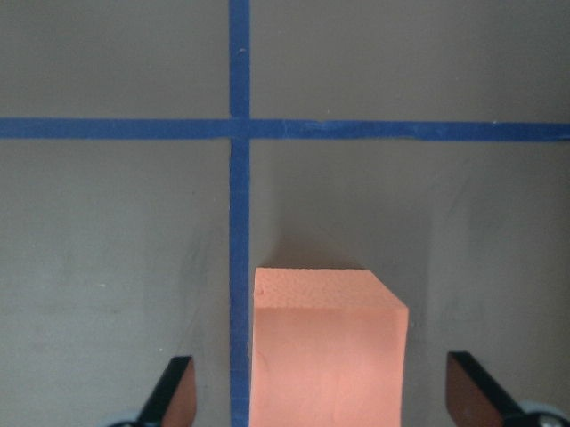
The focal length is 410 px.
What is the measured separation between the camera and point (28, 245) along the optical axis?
20.5cm

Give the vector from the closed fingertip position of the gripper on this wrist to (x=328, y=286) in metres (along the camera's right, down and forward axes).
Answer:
(0.007, -0.026, 0.025)

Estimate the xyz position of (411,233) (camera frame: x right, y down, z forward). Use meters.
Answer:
(0.065, 0.010, 0.216)

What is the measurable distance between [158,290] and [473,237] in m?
0.166

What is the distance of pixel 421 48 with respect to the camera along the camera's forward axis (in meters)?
0.207

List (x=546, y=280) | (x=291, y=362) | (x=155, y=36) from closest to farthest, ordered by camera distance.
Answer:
1. (x=291, y=362)
2. (x=155, y=36)
3. (x=546, y=280)

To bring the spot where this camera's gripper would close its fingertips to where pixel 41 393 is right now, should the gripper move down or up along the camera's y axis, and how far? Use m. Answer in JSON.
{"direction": "down", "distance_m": 0.035}

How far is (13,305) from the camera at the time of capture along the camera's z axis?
8.16 inches

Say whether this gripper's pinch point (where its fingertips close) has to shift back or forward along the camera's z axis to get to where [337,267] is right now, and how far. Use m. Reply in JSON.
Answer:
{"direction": "forward", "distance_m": 0.054}

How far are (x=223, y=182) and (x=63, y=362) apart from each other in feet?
0.406

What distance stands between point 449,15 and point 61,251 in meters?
0.227

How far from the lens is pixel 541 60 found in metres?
0.211

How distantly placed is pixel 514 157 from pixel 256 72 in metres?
0.140

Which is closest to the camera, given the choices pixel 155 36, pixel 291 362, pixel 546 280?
pixel 291 362

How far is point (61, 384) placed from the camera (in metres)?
0.212

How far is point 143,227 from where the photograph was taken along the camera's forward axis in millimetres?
207

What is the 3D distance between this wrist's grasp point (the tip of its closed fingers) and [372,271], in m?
0.071

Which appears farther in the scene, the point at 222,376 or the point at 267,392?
the point at 222,376

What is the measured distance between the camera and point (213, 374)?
8.53 inches

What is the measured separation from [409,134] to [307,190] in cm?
5.9

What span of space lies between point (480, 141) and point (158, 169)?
0.538 ft

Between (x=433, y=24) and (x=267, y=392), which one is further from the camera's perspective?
(x=433, y=24)

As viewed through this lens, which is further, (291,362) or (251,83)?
(251,83)

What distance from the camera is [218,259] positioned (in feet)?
0.692

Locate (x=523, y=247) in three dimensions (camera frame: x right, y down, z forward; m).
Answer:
(0.126, 0.017, 0.220)

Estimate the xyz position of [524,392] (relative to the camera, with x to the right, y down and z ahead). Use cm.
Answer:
(13.2, 9.9, 22.8)

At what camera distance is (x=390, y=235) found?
21.5cm
